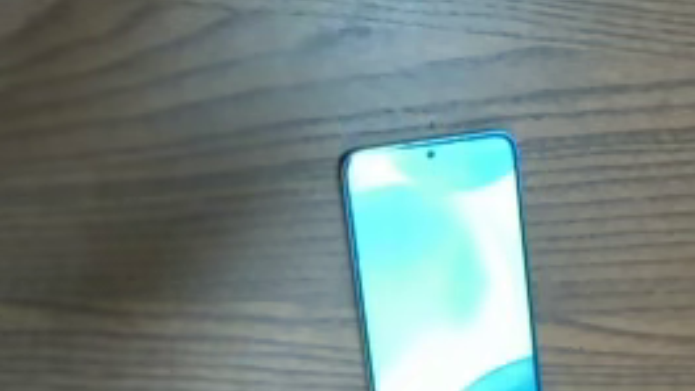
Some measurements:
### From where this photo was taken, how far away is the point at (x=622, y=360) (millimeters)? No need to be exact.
Around 393 millimetres

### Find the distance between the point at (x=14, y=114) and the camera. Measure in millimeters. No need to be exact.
Around 343 millimetres

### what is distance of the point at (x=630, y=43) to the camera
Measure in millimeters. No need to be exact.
Around 370 millimetres

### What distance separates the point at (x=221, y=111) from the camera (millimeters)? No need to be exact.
Around 352 millimetres

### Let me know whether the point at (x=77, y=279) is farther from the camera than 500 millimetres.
No

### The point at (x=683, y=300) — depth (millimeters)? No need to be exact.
Around 392 millimetres

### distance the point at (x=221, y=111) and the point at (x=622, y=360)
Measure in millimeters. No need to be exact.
Around 216 millimetres

